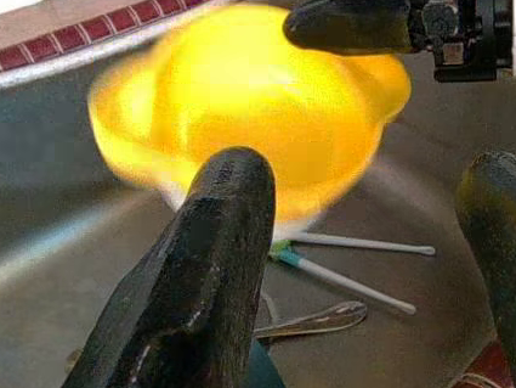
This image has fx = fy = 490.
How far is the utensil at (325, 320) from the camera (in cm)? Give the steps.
True span ~ 6.7 cm
Endpoints: (271, 337), (366, 308)
Span in the image = sqrt((366 - 271)**2 + (337 - 308)**2) = 99 px
Depth = focal length * true span / span in the image = 490 * 6.7 / 99 = 33.2 cm
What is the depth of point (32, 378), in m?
0.312
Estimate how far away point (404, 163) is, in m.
0.402
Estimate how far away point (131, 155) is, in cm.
20.2
